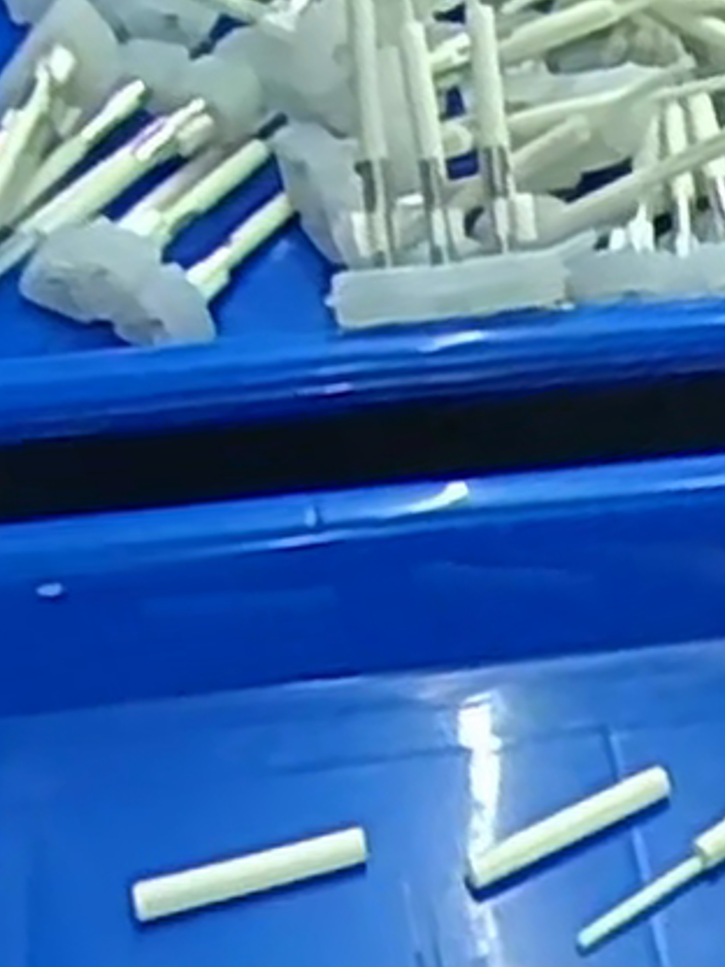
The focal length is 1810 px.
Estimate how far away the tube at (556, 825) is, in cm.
27.4
